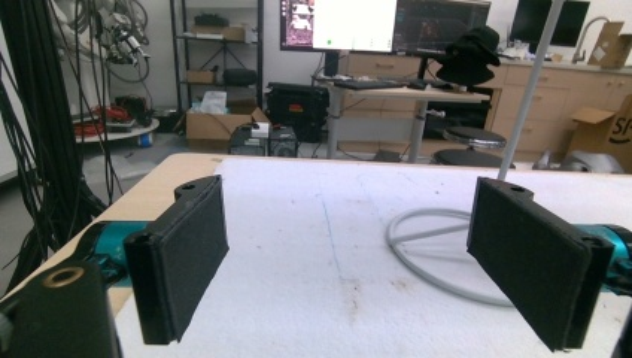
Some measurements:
What is the distance between the camera and the spot at (234, 321)? Answer: ~19.2 cm
What is the distance between the camera and the spot at (488, 328)? Answer: ~19.8 cm
What is the distance between the camera and the spot at (306, 166)? Answer: ~45.8 cm
What is the distance between the camera and the spot at (409, 221)? Answer: ~32.0 cm
What is the distance between the camera and the spot at (567, 51)? Answer: ~302.9 cm
What is the distance between the camera and the spot at (355, 287)? Answer: ~22.5 cm
Let me know the depth of the spot at (240, 45). Answer: ~302.8 cm
